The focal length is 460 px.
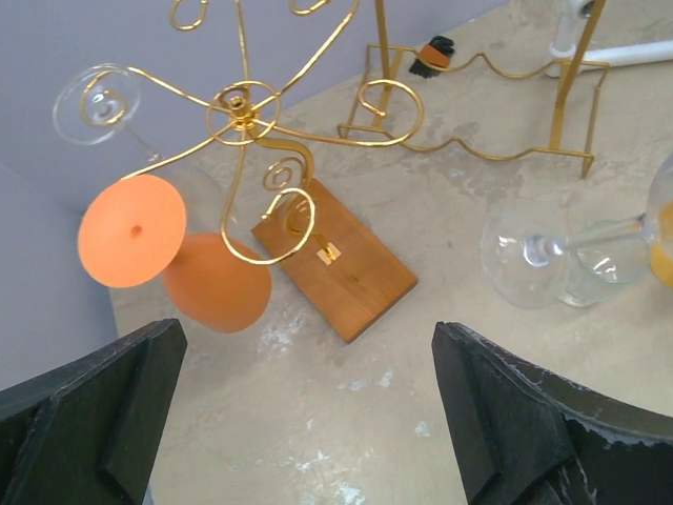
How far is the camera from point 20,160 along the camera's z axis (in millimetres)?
626

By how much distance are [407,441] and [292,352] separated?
0.18m

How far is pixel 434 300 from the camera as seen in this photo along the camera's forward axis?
57.9 centimetres

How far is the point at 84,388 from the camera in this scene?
87 mm

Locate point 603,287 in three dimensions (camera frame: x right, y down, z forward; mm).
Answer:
(304, 40, 519)

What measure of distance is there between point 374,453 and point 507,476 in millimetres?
476

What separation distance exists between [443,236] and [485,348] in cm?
51.2

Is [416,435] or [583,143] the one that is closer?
[416,435]

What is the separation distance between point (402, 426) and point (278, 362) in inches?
6.83

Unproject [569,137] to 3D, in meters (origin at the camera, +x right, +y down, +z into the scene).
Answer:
(0.321, -0.159, 0.628)

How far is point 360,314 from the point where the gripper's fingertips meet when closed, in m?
0.43

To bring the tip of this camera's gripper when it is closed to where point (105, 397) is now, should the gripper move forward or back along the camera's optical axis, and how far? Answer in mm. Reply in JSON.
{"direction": "back", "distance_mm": 53}

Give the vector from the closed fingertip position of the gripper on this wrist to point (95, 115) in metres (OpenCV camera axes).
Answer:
(-0.167, -0.126, 0.180)

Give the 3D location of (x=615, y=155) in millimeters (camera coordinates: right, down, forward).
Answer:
(371, -129, 606)

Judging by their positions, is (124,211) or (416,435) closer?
(124,211)

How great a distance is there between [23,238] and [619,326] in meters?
0.76

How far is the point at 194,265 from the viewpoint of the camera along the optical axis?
34.2 cm

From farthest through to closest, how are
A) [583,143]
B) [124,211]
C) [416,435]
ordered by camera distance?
[583,143] > [416,435] > [124,211]

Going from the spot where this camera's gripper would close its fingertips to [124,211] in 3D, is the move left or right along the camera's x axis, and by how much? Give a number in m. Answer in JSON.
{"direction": "left", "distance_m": 0.127}

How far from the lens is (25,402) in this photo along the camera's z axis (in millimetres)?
79

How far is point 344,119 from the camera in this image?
711 millimetres

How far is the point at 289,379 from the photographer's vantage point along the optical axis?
0.57m

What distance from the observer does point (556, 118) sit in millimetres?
589

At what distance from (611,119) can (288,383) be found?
0.56 metres

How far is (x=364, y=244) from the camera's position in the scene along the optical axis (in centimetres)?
60.3

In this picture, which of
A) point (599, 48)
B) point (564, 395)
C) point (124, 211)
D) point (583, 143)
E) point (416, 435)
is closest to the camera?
point (564, 395)

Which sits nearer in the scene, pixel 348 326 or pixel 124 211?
pixel 124 211
